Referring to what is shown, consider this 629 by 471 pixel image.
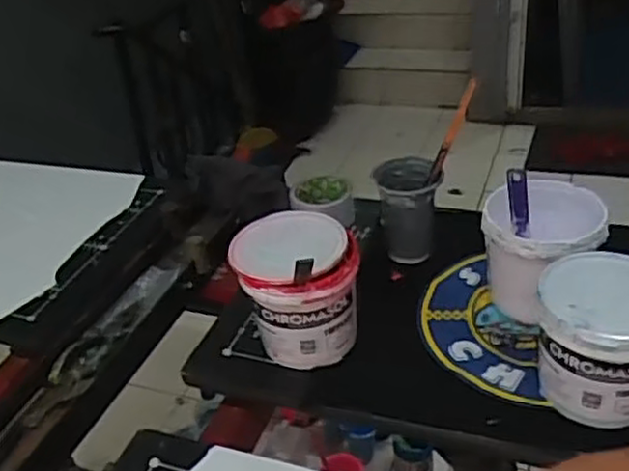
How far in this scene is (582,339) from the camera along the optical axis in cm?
62.0

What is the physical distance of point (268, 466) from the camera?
0.68 m

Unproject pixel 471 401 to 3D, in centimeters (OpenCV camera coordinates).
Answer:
(15.8, 16.9, 71.8)

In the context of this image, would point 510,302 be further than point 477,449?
Yes

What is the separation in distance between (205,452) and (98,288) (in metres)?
0.37

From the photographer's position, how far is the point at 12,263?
4.029 feet

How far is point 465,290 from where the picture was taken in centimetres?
87.7

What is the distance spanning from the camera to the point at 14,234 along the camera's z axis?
123.5 cm

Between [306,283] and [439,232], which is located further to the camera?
[439,232]

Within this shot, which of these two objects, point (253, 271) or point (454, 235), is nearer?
point (253, 271)

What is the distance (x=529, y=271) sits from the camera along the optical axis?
0.76 m

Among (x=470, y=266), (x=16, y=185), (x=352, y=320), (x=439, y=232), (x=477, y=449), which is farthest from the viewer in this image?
(x=16, y=185)

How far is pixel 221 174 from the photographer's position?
1.07 metres

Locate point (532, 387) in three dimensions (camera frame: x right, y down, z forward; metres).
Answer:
(0.226, 0.157, 0.734)

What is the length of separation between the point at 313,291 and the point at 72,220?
2.233ft

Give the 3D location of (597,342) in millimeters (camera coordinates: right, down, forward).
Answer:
(244, 92, 613)

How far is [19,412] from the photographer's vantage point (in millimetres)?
755

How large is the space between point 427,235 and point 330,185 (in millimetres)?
167

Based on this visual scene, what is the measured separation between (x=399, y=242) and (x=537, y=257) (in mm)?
290

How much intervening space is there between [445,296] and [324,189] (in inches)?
11.38

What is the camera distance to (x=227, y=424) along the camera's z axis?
86.4 centimetres

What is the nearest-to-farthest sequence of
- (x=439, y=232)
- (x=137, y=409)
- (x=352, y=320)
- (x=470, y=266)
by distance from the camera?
(x=352, y=320) → (x=470, y=266) → (x=439, y=232) → (x=137, y=409)

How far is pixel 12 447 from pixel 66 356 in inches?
4.44
